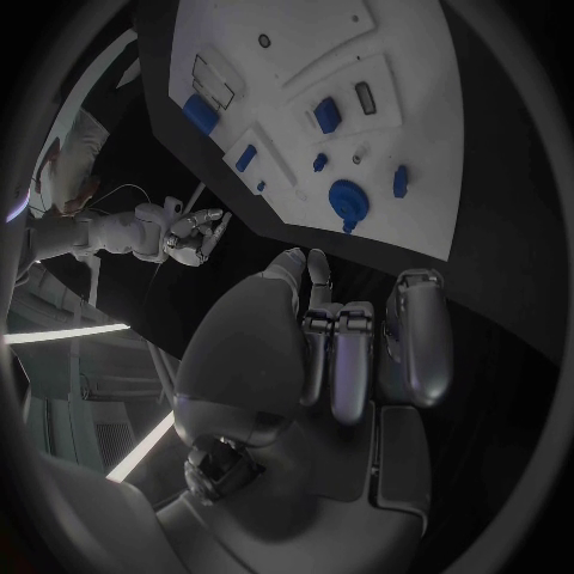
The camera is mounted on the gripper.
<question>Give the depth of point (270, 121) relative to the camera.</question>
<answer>Maybe 17.2cm.</answer>
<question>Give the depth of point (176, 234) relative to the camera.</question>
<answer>Maybe 30.3cm.</answer>
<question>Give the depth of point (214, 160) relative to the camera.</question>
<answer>Maybe 37.1cm.</answer>
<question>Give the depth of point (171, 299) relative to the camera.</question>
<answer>Maybe 101.6cm.</answer>
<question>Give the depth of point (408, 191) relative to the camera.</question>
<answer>Maybe 14.1cm.</answer>
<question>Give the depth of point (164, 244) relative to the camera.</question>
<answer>Maybe 29.9cm.</answer>
